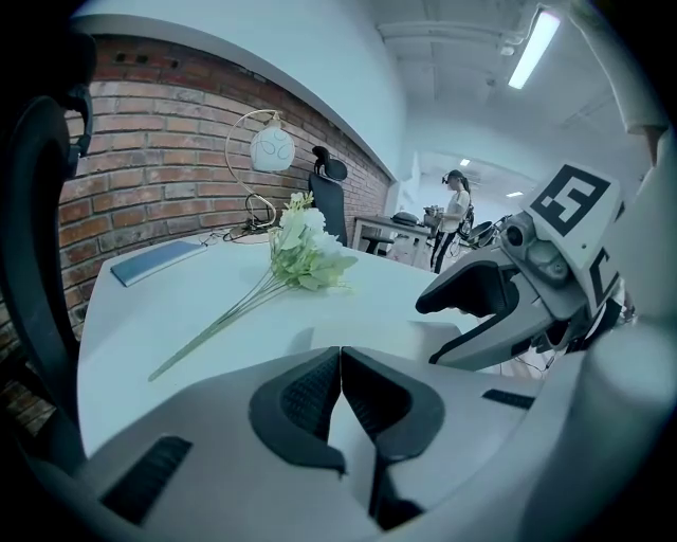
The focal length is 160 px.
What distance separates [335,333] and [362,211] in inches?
72.76

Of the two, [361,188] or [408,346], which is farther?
[361,188]

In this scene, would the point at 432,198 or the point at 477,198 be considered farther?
the point at 432,198

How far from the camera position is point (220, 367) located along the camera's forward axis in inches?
4.40

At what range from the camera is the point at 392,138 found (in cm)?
166.0

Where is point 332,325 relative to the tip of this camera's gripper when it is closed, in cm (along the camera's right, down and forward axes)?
(-1.7, 1.2, 8.0)

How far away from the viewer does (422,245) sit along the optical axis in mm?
1525

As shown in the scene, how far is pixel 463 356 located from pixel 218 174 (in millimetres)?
801

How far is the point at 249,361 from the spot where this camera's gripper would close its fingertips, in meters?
0.099

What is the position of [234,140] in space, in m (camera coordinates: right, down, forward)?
(-0.421, -0.524, 0.460)

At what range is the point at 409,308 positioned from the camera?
24.3 cm

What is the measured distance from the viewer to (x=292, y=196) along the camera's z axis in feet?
0.896

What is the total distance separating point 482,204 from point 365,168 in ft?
9.697

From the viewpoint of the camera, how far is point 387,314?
0.223 m

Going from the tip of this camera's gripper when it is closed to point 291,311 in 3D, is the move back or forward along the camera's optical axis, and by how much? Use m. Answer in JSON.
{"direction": "forward", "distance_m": 0.090}

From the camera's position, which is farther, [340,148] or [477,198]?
[477,198]

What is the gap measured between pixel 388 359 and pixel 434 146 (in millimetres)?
3328

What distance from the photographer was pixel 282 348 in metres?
0.148

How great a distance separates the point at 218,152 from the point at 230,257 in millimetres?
481

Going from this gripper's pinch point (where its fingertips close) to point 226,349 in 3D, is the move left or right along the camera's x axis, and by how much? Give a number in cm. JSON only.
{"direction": "left", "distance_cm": 12.1}

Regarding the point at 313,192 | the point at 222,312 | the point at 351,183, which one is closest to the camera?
the point at 222,312

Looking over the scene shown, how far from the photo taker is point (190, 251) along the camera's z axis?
11.76 inches

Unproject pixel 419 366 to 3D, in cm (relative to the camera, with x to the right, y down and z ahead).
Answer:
(4.0, 4.8, 6.9)

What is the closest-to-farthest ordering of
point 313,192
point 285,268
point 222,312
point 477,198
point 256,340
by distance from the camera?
1. point 256,340
2. point 222,312
3. point 285,268
4. point 313,192
5. point 477,198

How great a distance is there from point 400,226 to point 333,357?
171.1 centimetres

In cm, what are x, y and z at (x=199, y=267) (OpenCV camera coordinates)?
(-28.1, -0.9, 26.0)

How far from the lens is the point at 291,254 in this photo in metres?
0.235
